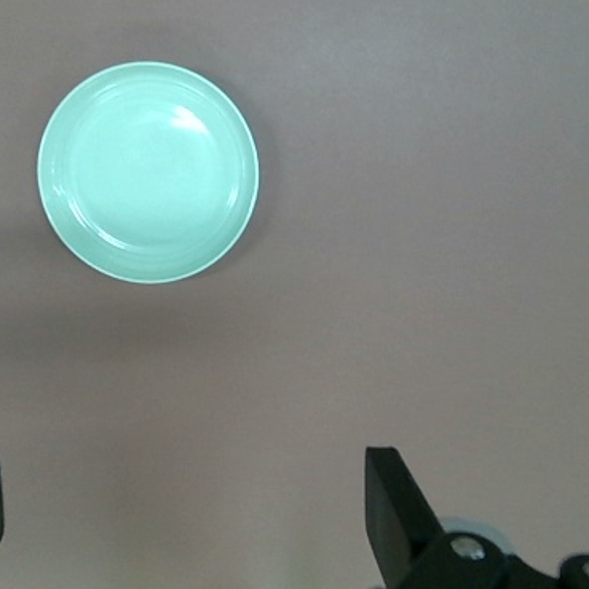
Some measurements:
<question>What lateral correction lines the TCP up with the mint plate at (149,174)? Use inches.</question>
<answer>2.1 in left</answer>
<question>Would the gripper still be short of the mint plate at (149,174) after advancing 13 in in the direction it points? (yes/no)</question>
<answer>yes</answer>
